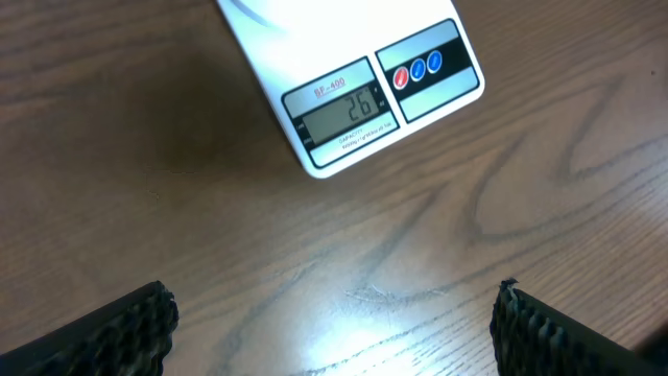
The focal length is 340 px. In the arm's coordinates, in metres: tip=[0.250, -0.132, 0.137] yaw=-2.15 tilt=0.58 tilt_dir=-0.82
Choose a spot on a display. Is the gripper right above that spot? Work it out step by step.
Display: at (341, 114)
Spot straight below the gripper: (302, 258)
Error right in the picture: about 0.024 m
Error up in the picture: about 0.099 m
Picture right, in the arm's axes = (cos(yaw), sin(yaw)) = (cos(-2.15), sin(-2.15)) = (-0.547, -0.837)
Picture up, in the arm's axes = (-sin(yaw), cos(yaw)) = (0.837, -0.547)
Move = error right * picture right + error up * picture up = 0.024 * (-0.547, -0.837) + 0.099 * (0.837, -0.547) = (0.070, -0.074) m
Goal = tip + move = (0.250, -0.132) + (0.070, -0.074) = (0.320, -0.206) m
Length of the move = sqrt(0.070^2 + (-0.074)^2) = 0.102 m
Lined up (within 0.02 m)? 0.102 >= 0.02, so no
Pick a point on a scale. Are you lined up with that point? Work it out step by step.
Scale: at (365, 66)
Spot straight below the gripper: (302, 258)
Error right in the picture: about 0.039 m
Error up in the picture: about 0.133 m
Picture right, in the arm's axes = (cos(yaw), sin(yaw)) = (cos(-2.15), sin(-2.15)) = (-0.547, -0.837)
Picture up, in the arm's axes = (-sin(yaw), cos(yaw)) = (0.837, -0.547)
Move = error right * picture right + error up * picture up = 0.039 * (-0.547, -0.837) + 0.133 * (0.837, -0.547) = (0.090, -0.105) m
Goal = tip + move = (0.250, -0.132) + (0.090, -0.105) = (0.340, -0.237) m
Length of the move = sqrt(0.090^2 + (-0.105)^2) = 0.138 m
Lined up (within 0.02 m)? 0.138 >= 0.02, so no
